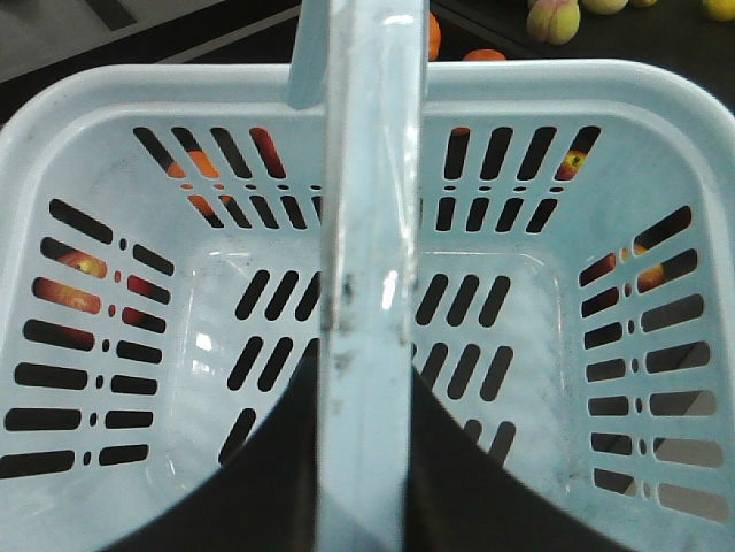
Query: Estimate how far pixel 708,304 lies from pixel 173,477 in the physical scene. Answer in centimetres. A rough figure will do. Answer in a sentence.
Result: My estimate is 27 centimeters.
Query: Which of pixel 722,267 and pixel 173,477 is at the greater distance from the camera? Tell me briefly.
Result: Pixel 173,477.
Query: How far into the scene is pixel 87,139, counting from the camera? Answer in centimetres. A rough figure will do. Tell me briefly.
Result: About 24 centimeters from the camera.
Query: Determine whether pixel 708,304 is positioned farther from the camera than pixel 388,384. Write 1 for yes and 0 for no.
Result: 1
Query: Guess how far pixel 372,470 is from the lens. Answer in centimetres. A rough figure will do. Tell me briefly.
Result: Around 8 centimeters.
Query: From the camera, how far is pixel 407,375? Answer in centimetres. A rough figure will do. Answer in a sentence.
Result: That's 9 centimeters.
